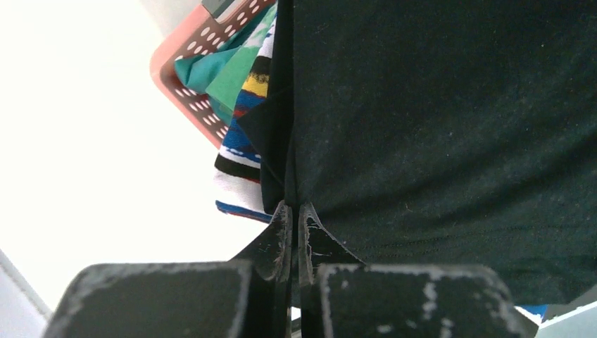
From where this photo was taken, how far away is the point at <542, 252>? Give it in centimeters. Around 18.5 cm.
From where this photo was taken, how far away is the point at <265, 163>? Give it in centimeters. Around 15.5 cm.
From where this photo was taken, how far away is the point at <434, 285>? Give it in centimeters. Around 3.3 cm.
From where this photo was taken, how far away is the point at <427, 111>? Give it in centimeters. Around 15.8 cm.
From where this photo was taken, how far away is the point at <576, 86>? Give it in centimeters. Around 15.5 cm.
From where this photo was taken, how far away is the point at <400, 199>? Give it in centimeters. Around 17.0 cm.
